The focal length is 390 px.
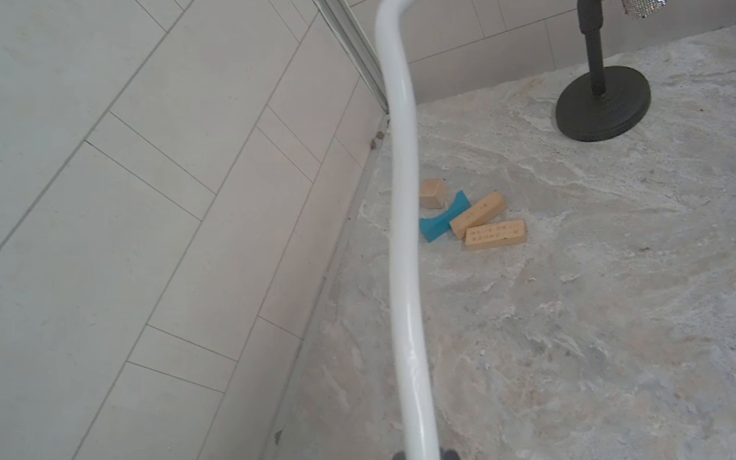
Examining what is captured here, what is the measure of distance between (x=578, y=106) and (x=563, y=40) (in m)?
0.161

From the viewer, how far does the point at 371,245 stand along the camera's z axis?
1.962 ft

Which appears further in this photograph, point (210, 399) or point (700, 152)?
point (210, 399)

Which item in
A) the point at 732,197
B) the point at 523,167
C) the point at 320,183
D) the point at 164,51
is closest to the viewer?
the point at 732,197

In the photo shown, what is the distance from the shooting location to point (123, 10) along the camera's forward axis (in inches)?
17.06

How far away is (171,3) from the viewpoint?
46.8 centimetres

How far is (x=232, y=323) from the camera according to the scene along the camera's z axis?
51.0cm

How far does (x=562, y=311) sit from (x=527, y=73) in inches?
17.25

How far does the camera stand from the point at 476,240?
18.68 inches

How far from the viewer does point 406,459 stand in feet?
0.286

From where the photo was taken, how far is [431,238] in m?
0.528

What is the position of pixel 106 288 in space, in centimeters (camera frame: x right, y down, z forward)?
(-24.7, 5.3, 41.8)

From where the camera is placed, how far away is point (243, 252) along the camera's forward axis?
0.525 meters

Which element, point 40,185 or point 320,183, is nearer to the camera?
point 40,185

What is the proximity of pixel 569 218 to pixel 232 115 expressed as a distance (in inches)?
16.91

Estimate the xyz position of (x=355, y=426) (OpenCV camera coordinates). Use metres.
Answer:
(-0.012, 0.214, 0.454)

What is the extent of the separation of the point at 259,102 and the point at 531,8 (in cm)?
42.0

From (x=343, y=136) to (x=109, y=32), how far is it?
1.052ft

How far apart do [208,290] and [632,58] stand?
2.045ft

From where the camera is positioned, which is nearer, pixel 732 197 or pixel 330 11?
pixel 732 197

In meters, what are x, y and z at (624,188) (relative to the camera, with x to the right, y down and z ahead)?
(0.296, -0.044, 0.411)

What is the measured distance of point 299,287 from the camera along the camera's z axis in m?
0.588

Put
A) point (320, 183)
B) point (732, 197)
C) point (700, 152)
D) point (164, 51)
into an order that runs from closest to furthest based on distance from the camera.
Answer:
point (732, 197), point (700, 152), point (164, 51), point (320, 183)
